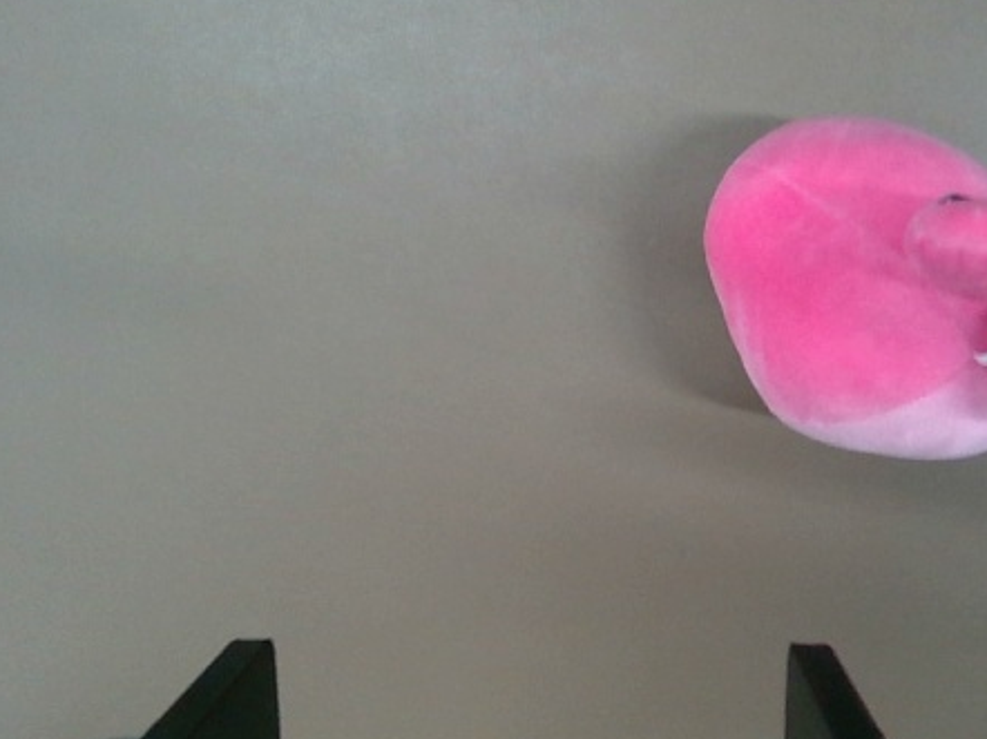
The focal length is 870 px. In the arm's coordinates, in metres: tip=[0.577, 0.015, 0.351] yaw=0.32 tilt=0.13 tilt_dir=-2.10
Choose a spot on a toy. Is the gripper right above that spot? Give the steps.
Toy: at (894, 306)
Where the gripper would land: (625, 379)
Error right in the image ≈ 0.112 m
Error up in the image ≈ 0.055 m
Image right, in the arm's axes = (cos(yaw), sin(yaw)) = (cos(0.32), sin(0.32)) = (0.949, 0.315)
Image up, in the arm's axes = (-sin(yaw), cos(yaw)) = (-0.315, 0.949)
Move = error right × image right + error up × image up = 0.112 × (0.949, 0.315) + 0.055 × (-0.315, 0.949) = (0.089, 0.087) m
Target = tip + move = (0.577, 0.015) + (0.089, 0.087) = (0.666, 0.102) m
Distance to move = √(0.089² + 0.087²) = 0.124 m
Lined up (within 0.02 m)? 0.124 ≥ 0.02, so no
